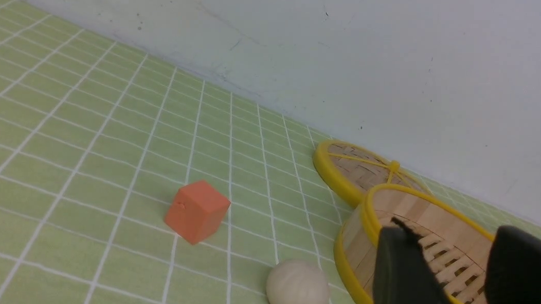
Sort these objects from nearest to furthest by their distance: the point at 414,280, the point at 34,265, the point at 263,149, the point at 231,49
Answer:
the point at 414,280, the point at 34,265, the point at 263,149, the point at 231,49

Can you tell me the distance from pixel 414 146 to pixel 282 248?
0.519 meters

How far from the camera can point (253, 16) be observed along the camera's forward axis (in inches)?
29.15

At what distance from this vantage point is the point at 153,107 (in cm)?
59.4

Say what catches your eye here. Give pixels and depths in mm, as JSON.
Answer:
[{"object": "basket", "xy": [356, 252], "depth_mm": 450}]

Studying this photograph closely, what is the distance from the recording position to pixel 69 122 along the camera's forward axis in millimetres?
463

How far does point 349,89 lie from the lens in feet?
2.684

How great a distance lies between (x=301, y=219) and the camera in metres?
0.526

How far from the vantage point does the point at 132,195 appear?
41.0cm

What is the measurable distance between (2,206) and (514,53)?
2.642 feet

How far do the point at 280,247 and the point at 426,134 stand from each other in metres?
0.527

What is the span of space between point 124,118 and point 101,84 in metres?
0.077

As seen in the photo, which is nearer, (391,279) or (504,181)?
(391,279)

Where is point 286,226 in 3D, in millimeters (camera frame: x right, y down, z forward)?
(17, 79, 495)

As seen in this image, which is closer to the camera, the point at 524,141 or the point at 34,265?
the point at 34,265

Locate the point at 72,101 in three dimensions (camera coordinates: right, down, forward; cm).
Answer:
(-21.4, -5.5, 50.3)

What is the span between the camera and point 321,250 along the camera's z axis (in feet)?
1.601

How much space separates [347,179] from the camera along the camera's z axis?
0.633 metres
